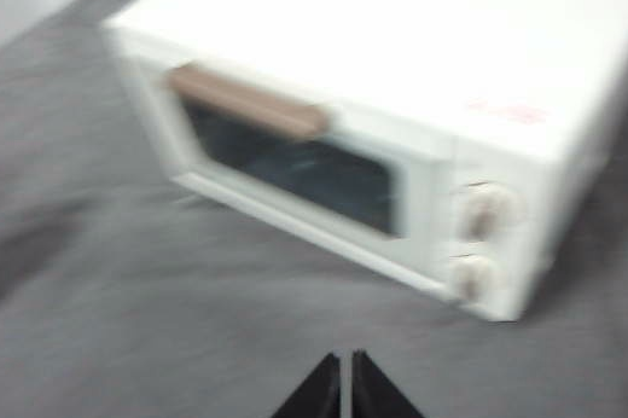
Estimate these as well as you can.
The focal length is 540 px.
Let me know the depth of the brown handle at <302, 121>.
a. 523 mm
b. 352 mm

b. 352 mm

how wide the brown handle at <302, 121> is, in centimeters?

2.5 cm

